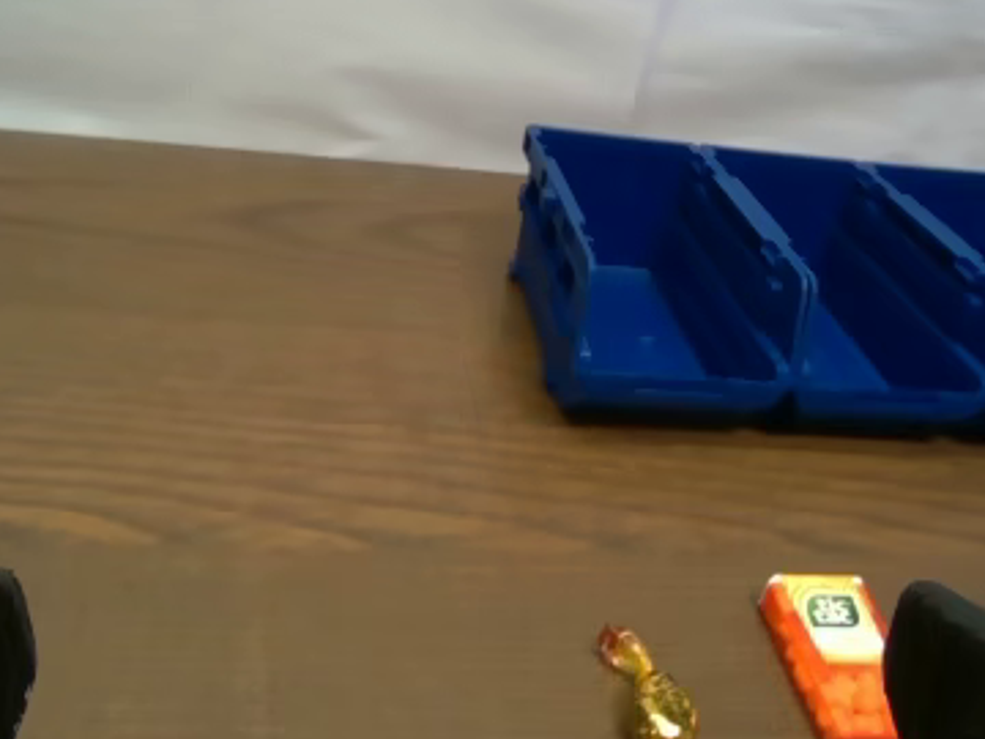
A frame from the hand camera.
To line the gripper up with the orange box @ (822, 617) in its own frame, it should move 0.12 meters to the right and 0.16 meters down.
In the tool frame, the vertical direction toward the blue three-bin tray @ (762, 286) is down.
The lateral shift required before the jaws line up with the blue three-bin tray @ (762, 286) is 0.13 meters to the right.
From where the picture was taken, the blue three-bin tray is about 0.40 meters away.
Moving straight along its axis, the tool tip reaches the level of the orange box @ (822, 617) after 0.16 meters.
